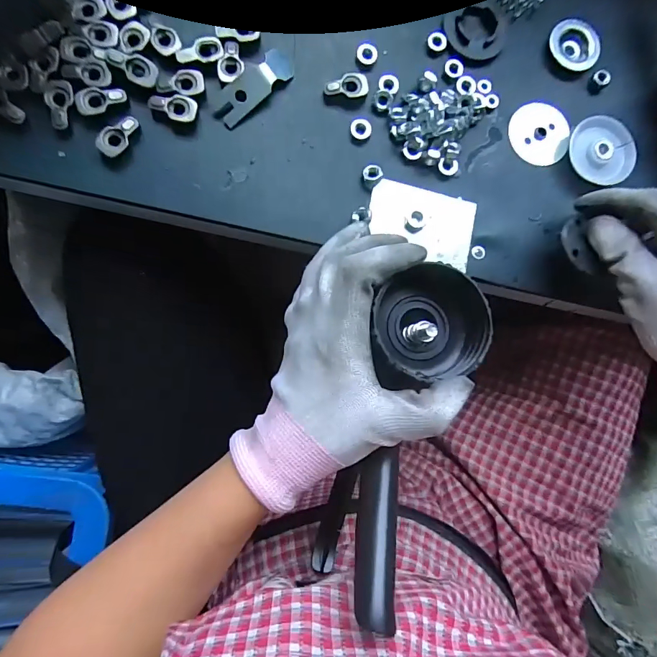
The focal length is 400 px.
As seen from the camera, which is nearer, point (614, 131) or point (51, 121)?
point (51, 121)

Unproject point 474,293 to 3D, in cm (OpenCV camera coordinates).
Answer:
(8.0, -1.9, 21.9)

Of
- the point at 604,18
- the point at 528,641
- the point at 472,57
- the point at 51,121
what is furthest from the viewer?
the point at 604,18

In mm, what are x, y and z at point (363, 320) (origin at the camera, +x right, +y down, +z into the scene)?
(18, -4, 206)

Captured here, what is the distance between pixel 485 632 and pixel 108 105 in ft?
1.237

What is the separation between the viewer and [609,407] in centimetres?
34.6

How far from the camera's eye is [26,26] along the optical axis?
0.239 meters

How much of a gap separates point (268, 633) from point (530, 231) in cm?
29.0

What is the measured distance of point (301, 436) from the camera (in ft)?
0.701

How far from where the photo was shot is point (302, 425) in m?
0.213

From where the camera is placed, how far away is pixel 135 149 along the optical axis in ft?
0.842

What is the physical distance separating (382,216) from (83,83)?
20.4 cm

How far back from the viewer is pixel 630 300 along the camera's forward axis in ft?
0.777

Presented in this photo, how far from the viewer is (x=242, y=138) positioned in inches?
10.55

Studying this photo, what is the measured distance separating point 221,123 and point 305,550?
307mm

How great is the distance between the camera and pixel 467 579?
303 mm

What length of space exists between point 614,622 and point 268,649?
391 mm

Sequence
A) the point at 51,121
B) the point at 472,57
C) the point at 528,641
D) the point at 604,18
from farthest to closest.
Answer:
the point at 604,18 > the point at 472,57 > the point at 51,121 > the point at 528,641

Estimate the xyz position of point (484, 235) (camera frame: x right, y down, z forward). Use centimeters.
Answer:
(11.0, -6.6, 28.4)

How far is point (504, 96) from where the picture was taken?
292 millimetres

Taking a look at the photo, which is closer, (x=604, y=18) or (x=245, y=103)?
(x=245, y=103)

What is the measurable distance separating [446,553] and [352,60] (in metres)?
0.368

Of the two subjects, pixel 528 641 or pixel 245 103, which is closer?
pixel 528 641
